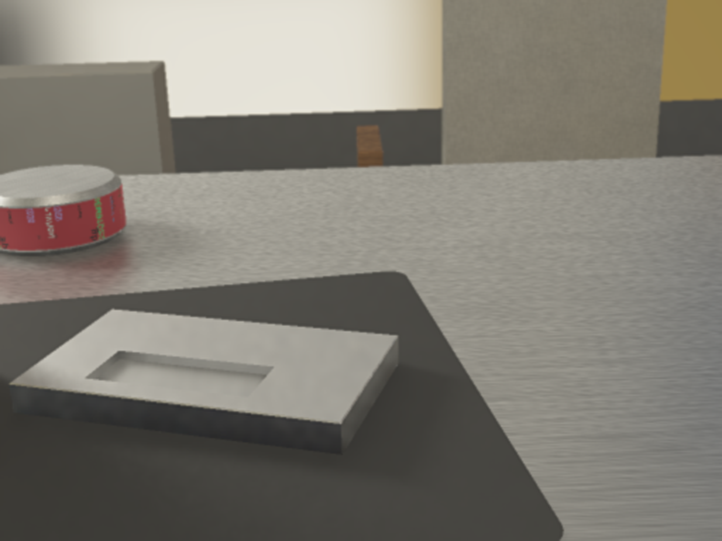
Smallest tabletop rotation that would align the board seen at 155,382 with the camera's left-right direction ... 17 degrees
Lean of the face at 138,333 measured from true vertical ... 90 degrees
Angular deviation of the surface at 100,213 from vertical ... 0 degrees
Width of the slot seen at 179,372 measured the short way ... 0.03 m
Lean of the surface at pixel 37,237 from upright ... 0 degrees
